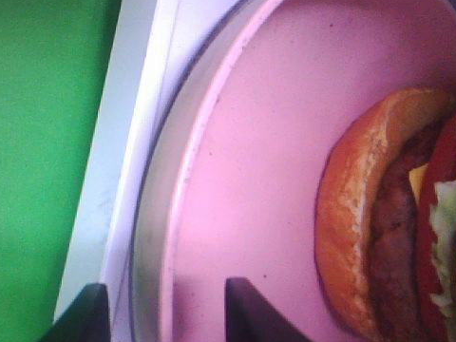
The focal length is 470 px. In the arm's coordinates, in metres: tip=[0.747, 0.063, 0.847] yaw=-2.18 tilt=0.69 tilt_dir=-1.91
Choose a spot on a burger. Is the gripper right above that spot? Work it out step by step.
Burger: pixel (389, 256)
Going straight down, the gripper lands at: (155, 308)
Error right in the image ≈ 0.109 m
Error up in the image ≈ -0.007 m (as if seen from straight overhead; perspective puts the point's pixel above the landing spot)
Image right, in the arm's axes = (cos(yaw), sin(yaw)) = (cos(-2.18), sin(-2.18)) = (-0.572, -0.820)
Image up, in the arm's axes = (-sin(yaw), cos(yaw)) = (0.820, -0.572)
Move = error right × image right + error up × image up = 0.109 × (-0.572, -0.820) + (-0.007) × (0.820, -0.572) = (-0.068, -0.085) m
New position = tip + move = (0.747, 0.063) + (-0.068, -0.085) = (0.679, -0.022) m
Length of the move = √((-0.068)² + (-0.085)²) = 0.109 m
Lined up (within 0.02 m)? 0.109 ≥ 0.02, so no
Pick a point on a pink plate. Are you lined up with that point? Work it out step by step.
Pink plate: pixel (257, 198)
Going straight down, the gripper lands at: (155, 308)
Error right in the image ≈ 0.075 m
Error up in the image ≈ 0.015 m
Image right, in the arm's axes = (cos(yaw), sin(yaw)) = (cos(-2.18), sin(-2.18)) = (-0.572, -0.820)
Image up, in the arm's axes = (-sin(yaw), cos(yaw)) = (0.820, -0.572)
Move = error right × image right + error up × image up = 0.075 × (-0.572, -0.820) + 0.015 × (0.820, -0.572) = (-0.031, -0.070) m
New position = tip + move = (0.747, 0.063) + (-0.031, -0.070) = (0.716, -0.007) m
Length of the move = √((-0.031)² + (-0.070)²) = 0.077 m
Lined up (within 0.02 m)? 0.077 ≥ 0.02, so no
